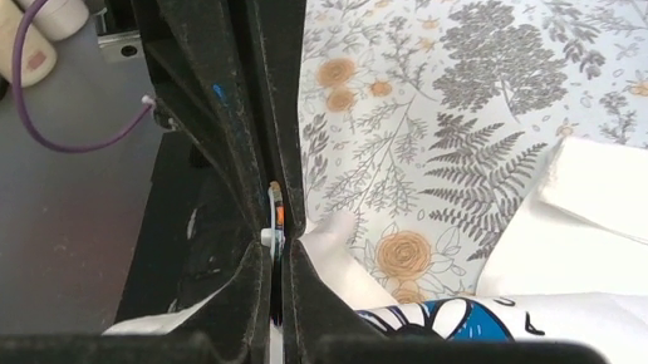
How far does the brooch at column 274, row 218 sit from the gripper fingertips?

0.4 inches

